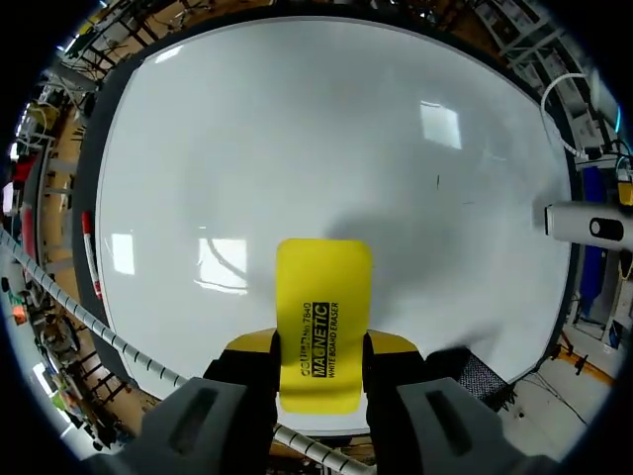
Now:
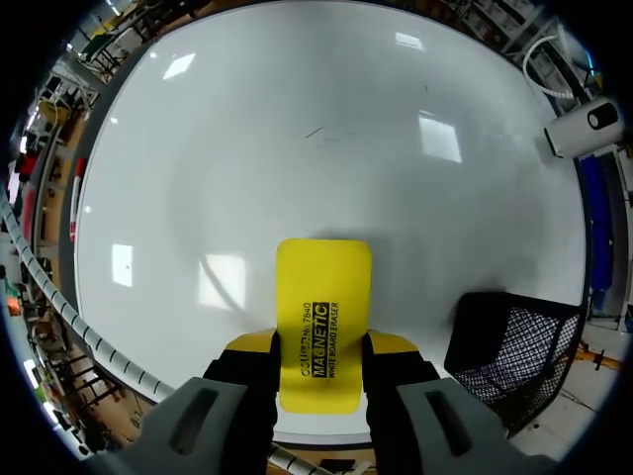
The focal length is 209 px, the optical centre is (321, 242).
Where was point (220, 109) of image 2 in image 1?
[235, 210]
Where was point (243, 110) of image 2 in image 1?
[260, 217]
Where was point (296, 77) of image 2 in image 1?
[309, 174]
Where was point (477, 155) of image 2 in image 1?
[468, 249]
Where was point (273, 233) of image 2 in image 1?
hidden
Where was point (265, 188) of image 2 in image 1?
hidden
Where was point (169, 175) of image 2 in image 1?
[201, 275]
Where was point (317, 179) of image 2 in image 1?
hidden
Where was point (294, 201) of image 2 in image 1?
hidden
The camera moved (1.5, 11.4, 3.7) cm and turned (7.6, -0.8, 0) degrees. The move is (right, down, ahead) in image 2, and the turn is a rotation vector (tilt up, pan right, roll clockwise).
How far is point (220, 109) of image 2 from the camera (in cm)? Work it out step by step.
Match in image 1: (235, 210)
Lens distortion: too large to triangulate
Depth by eye ≈ 14.3 cm
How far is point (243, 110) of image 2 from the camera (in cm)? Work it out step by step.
Match in image 1: (260, 217)
Lens distortion: too large to triangulate
Depth by eye ≈ 14.3 cm
